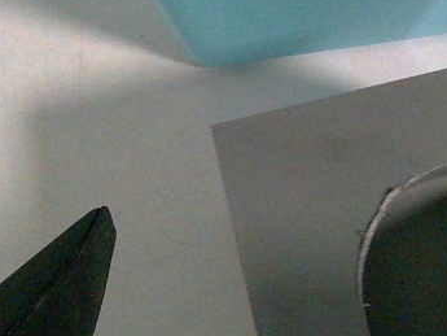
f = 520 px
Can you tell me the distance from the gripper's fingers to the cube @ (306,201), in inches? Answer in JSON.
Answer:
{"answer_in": 0.2}
